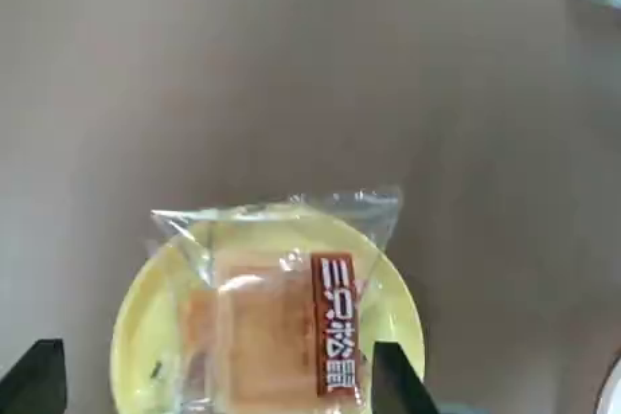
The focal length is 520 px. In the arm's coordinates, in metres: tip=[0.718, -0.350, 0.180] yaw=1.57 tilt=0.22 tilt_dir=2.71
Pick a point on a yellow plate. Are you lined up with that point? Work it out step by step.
Yellow plate: pixel (144, 329)
Going straight down, the gripper lands at: (218, 304)
Offset right in the picture ≈ -0.044 m
Offset up in the picture ≈ -0.030 m
Picture right, in the arm's axes = (cos(yaw), sin(yaw)) = (cos(1.57), sin(1.57)) = (0.001, 1.000)
Picture up, in the arm's axes = (-sin(yaw), cos(yaw)) = (-1.000, 0.001)
Move = offset right × picture right + offset up × picture up = -0.044 × (0.001, 1.000) + (-0.030) × (-1.000, 0.001) = (0.030, -0.044) m
Goal = tip + move = (0.718, -0.350) + (0.030, -0.044) = (0.748, -0.394) m
Distance to move = √(0.030² + (-0.044)²) = 0.053 m
Lined up (within 0.02 m)? 0.053 ≥ 0.02, so no
